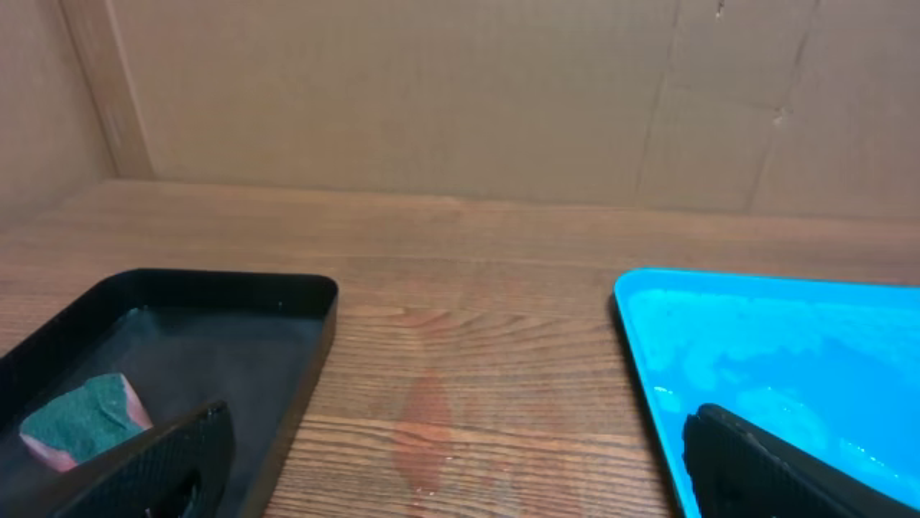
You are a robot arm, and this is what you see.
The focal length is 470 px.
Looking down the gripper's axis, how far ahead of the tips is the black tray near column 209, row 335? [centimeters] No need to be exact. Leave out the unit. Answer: 23
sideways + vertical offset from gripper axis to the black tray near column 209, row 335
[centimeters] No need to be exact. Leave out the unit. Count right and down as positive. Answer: (-20, 14)
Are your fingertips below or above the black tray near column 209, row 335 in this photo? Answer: below
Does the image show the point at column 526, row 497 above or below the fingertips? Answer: below
